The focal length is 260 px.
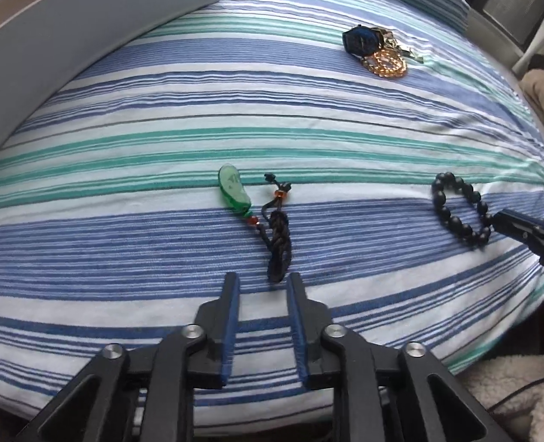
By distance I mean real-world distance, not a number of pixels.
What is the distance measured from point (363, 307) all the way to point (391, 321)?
2.2 centimetres

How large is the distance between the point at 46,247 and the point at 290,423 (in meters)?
0.177

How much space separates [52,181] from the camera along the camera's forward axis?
13.6 cm

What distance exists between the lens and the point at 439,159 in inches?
8.40

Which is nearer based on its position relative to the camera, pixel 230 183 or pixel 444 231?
pixel 230 183

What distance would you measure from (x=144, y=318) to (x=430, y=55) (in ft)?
1.687

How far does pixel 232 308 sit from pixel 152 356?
0.116 feet

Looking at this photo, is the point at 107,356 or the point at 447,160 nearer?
the point at 107,356

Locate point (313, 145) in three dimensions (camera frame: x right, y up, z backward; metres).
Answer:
(0.030, 0.054, -0.185)

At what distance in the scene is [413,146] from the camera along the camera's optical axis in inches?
8.25

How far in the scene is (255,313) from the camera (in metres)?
0.133

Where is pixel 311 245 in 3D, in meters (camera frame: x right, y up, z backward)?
(0.023, -0.014, -0.155)

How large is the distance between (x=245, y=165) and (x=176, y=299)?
3.66 inches

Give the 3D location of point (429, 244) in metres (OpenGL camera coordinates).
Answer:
(0.117, -0.018, -0.171)

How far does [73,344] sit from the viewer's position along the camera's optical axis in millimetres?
103

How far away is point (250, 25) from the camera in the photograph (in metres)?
0.248

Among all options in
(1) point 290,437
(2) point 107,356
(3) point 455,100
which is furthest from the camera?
(3) point 455,100

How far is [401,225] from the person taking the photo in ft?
0.566

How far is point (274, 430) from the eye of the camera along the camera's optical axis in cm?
11.0

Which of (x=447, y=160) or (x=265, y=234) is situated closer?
(x=265, y=234)

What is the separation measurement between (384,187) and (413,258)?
5.5 centimetres

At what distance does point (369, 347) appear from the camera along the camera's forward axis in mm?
73

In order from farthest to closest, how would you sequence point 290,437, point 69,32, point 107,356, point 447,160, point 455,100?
point 455,100 → point 447,160 → point 69,32 → point 290,437 → point 107,356
